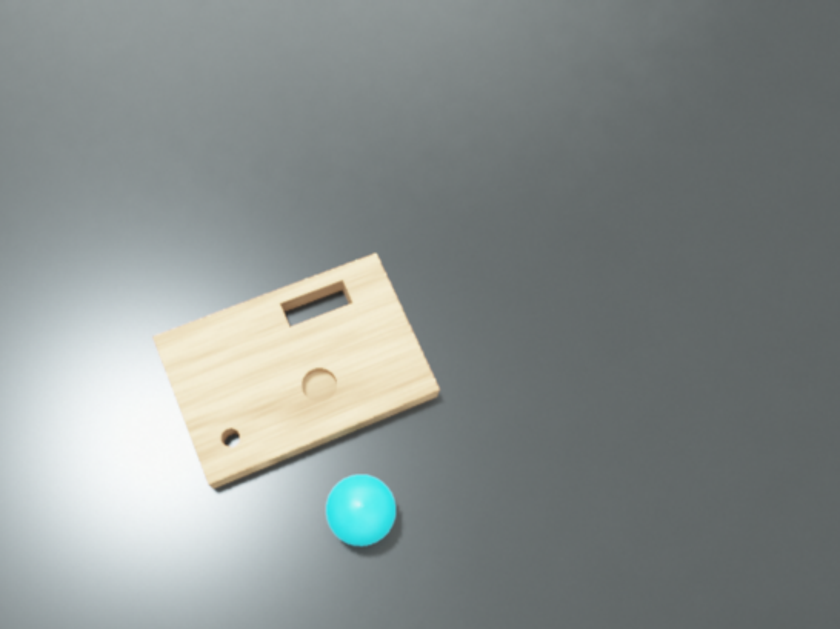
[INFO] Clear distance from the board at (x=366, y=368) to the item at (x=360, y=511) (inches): 0.8
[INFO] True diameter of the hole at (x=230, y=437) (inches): 0.3
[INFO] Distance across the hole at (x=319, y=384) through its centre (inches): 0.6
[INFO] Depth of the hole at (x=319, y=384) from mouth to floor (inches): 0.3
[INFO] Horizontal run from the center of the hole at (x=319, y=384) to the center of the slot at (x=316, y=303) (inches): 1.6
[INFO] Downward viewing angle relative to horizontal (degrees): 68
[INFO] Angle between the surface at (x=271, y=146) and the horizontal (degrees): 0
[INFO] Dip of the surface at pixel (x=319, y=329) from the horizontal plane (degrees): 0
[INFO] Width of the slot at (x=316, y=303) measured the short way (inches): 0.5
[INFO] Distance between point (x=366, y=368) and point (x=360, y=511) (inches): 2.7
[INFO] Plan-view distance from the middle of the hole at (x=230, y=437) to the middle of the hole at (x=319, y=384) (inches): 1.8
